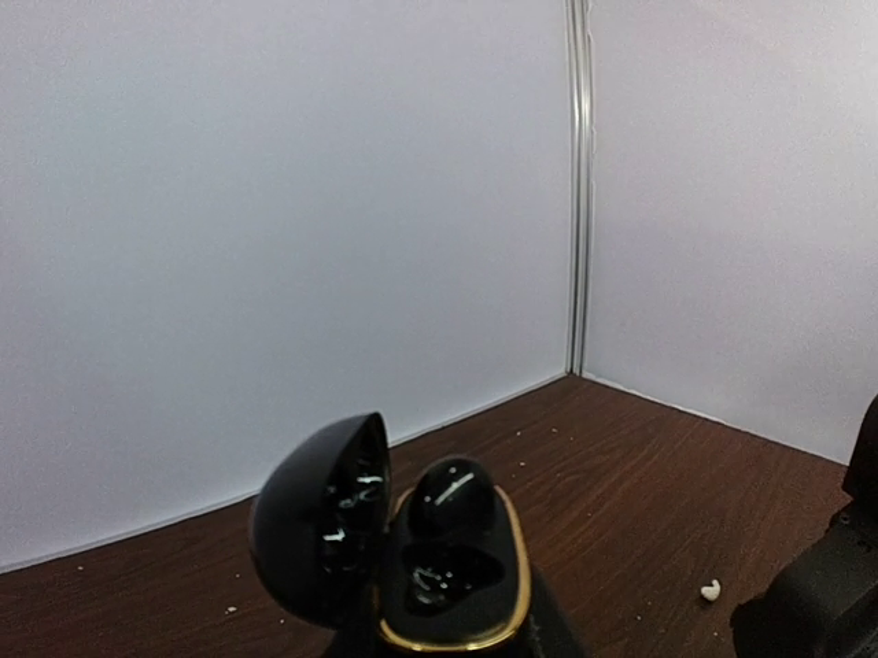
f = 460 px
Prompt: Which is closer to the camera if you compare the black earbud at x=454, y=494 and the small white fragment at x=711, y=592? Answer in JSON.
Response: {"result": "black earbud"}

